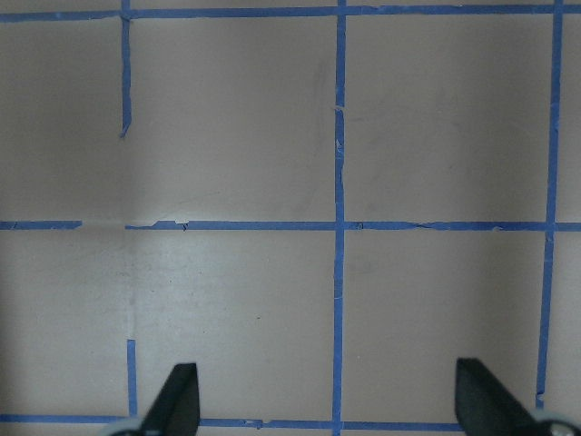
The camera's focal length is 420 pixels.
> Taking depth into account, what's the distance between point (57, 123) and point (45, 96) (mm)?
34 mm
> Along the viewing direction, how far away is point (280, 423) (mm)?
508 mm
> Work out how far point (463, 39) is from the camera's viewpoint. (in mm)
465 mm
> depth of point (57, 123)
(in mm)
488 mm
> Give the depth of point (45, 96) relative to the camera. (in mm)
486 mm
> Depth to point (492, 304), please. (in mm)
487 mm
